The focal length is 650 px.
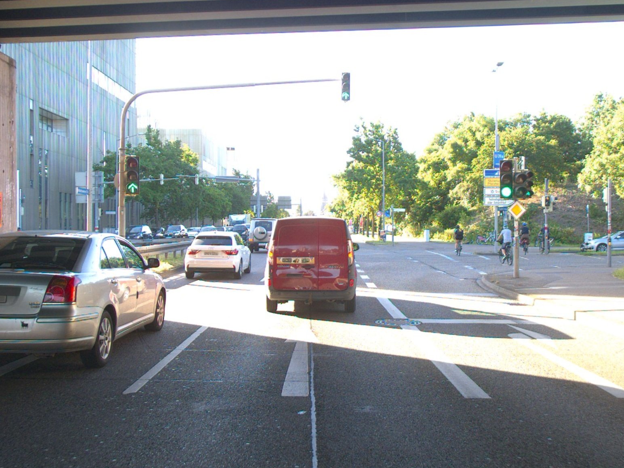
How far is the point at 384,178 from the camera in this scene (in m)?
67.7

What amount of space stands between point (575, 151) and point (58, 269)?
78.5 meters

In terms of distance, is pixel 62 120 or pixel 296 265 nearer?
pixel 296 265

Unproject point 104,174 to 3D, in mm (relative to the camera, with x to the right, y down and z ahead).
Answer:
(-21634, -5905, 68758)

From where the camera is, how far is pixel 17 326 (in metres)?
6.16

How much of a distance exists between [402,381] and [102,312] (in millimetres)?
3430

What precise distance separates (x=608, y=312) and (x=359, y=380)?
645 centimetres

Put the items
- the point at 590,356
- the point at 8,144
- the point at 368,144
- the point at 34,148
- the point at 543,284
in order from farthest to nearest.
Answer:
the point at 368,144
the point at 34,148
the point at 543,284
the point at 8,144
the point at 590,356

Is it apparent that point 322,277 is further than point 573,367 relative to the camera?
Yes

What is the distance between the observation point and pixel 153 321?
9.57m

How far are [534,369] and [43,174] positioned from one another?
6303 cm

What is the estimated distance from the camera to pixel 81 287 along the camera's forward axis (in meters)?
6.65

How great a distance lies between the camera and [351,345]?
8879 millimetres

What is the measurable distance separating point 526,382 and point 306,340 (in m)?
3.45

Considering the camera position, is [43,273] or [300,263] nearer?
[43,273]

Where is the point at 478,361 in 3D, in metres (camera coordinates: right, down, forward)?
(2.00, 1.46, 7.79)

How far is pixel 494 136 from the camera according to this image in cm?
6528

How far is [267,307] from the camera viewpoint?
1217 cm

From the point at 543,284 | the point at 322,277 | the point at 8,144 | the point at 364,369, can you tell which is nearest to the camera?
the point at 364,369

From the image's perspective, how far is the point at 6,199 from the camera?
13.6 metres

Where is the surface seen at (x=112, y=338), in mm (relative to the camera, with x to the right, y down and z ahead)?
(-2273, 1128, 7506)

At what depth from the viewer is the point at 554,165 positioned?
64568 mm

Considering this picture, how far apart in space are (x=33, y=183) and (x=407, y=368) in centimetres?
6056
